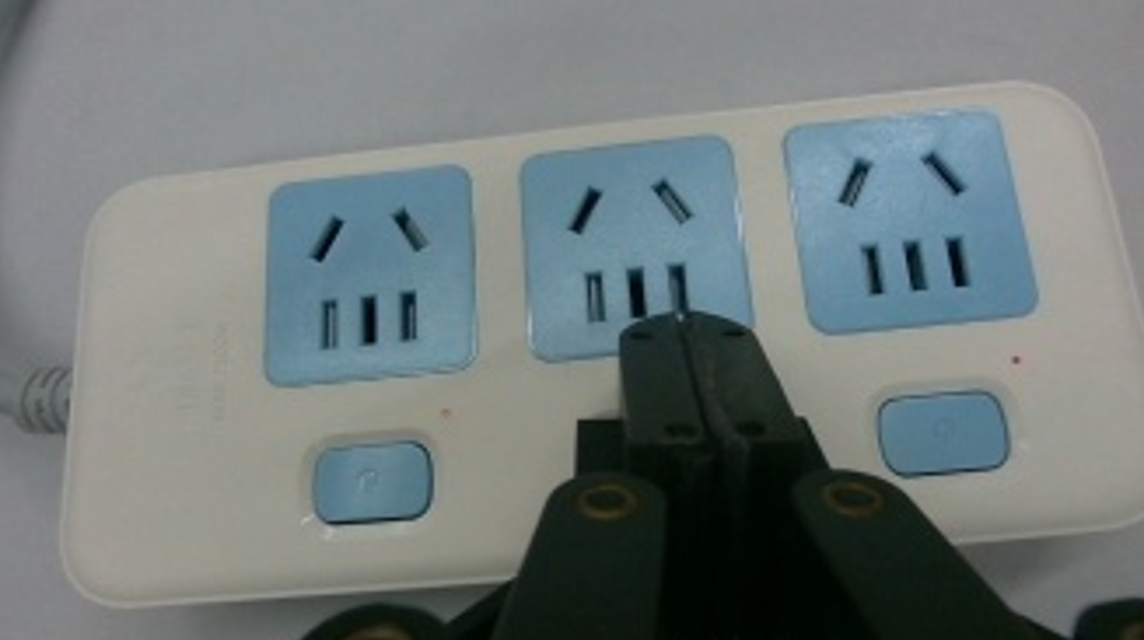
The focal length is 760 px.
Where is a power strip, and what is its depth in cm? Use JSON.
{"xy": [358, 309], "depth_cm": 11.8}
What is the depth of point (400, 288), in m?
0.118
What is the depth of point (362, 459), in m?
0.113
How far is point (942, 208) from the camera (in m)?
0.114
